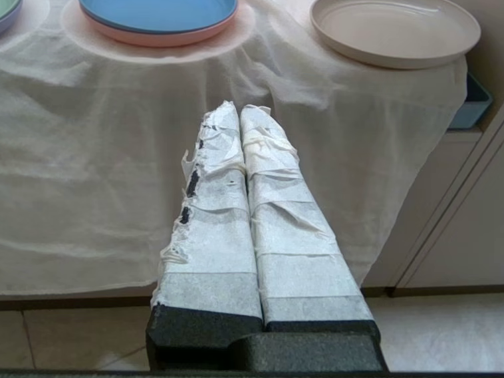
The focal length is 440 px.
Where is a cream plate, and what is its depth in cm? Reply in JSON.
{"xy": [395, 25], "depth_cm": 55.5}
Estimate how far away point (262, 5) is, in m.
0.580
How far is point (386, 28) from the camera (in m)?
0.552
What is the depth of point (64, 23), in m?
0.513
